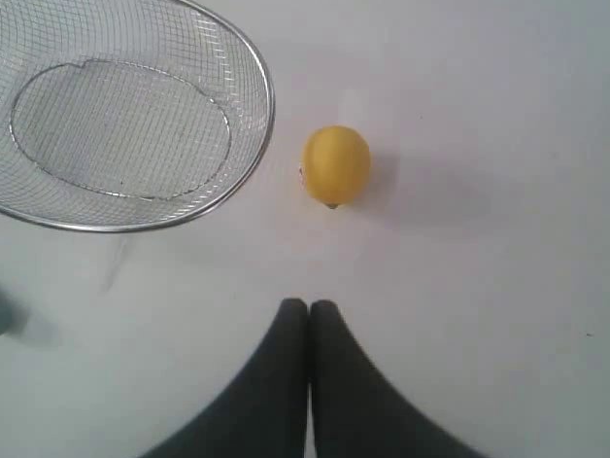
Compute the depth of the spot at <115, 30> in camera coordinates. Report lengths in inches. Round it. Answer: The spot at <115, 30> sits about 18 in away.
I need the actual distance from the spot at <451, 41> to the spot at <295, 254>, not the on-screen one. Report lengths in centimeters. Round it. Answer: roughly 25 cm
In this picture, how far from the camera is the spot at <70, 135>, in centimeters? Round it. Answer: 44 cm from the camera.
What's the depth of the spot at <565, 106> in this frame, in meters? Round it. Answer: Estimated at 0.42 m.
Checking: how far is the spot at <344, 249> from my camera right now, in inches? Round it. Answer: Roughly 16 in from the viewpoint.
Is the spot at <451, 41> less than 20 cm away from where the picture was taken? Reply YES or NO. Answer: NO
